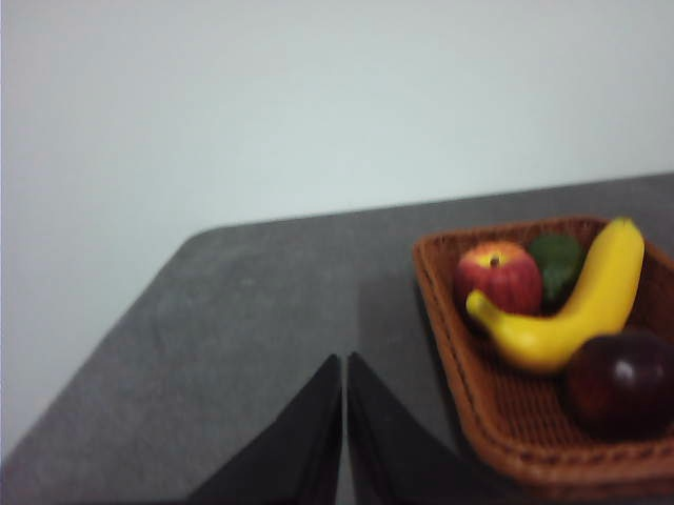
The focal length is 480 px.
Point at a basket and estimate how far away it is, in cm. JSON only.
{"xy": [479, 416], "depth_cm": 25.3}
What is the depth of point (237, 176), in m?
0.717
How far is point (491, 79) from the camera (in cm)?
66.1
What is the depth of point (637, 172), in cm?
72.2
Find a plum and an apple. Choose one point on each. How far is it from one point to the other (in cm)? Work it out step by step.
Plum: pixel (619, 381), depth ≈ 26.1 cm
Apple: pixel (497, 276), depth ≈ 36.1 cm
Offset in the image plane ≈ 6.2 cm
Depth offset = 36.1 - 26.1 = 10.0 cm
Total distance = √(offset in the image plane² + depth offset²) = √(6.2² + 10.0²) = 11.8 cm
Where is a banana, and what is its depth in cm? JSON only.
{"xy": [574, 310], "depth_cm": 34.2}
